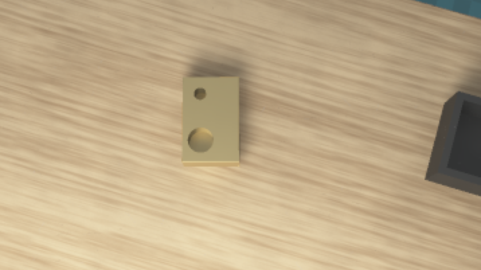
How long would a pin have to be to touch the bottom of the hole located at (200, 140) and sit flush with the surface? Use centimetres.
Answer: ~2 cm
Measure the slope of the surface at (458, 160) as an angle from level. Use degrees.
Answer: ~0°
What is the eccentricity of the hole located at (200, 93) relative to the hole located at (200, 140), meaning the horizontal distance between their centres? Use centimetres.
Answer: ~5 cm
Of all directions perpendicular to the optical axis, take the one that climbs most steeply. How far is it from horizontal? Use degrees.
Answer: ~13°
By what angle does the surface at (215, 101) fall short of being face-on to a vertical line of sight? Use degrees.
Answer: ~0°
